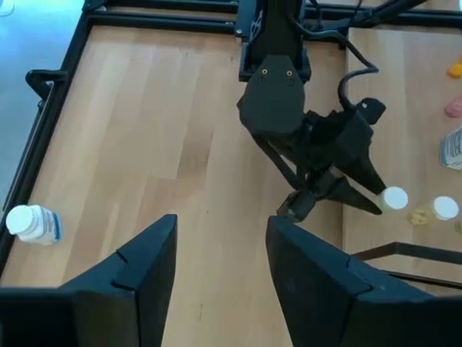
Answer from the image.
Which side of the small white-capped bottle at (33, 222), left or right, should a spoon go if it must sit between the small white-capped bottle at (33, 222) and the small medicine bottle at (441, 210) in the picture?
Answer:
right
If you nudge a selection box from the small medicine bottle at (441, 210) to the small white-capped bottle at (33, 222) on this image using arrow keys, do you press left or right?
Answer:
left
